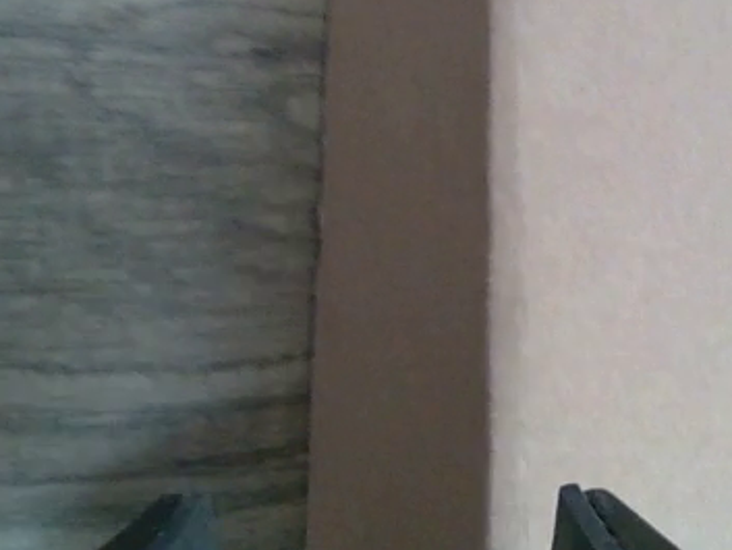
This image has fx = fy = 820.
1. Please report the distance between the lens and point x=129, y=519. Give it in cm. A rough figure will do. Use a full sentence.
The range from the camera to point x=129, y=519 is 15 centimetres.
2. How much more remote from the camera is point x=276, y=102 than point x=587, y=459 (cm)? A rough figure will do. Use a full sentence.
The distance from the camera to point x=276, y=102 exceeds that to point x=587, y=459 by 5 centimetres.
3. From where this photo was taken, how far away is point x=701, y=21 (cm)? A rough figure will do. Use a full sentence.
The z-distance from the camera to point x=701, y=21 is 16 centimetres.
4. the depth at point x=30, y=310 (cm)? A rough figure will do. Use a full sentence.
The camera is separated from point x=30, y=310 by 15 centimetres.
